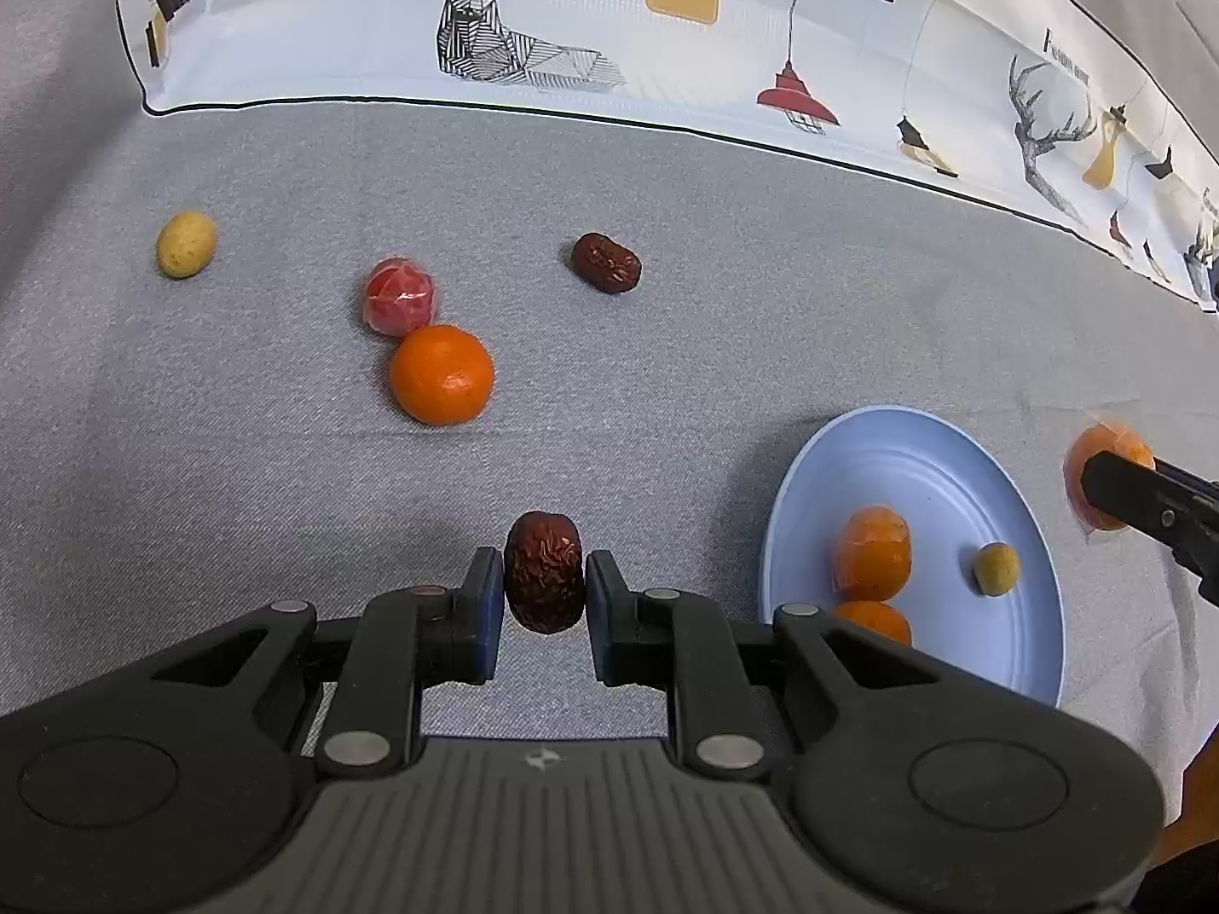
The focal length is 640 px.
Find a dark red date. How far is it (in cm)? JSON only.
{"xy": [543, 571], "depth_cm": 14.1}
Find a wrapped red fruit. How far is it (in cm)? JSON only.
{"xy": [398, 296], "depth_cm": 22.9}
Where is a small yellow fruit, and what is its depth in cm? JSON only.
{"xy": [994, 569], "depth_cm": 24.7}
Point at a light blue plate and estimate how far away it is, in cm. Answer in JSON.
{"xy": [950, 473], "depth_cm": 27.6}
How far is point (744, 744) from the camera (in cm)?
6.0
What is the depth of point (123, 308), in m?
0.223
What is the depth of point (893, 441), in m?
0.272
